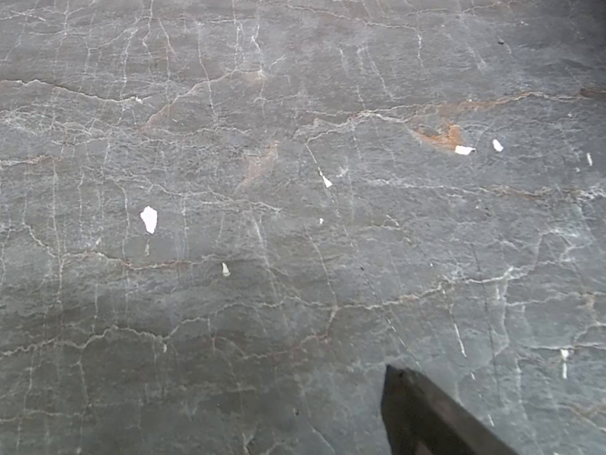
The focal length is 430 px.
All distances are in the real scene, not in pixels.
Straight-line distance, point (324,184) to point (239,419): 8.6 centimeters.
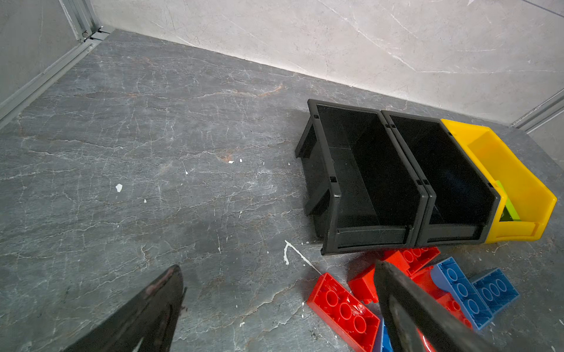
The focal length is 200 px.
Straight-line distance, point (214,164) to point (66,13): 43.3 centimeters.
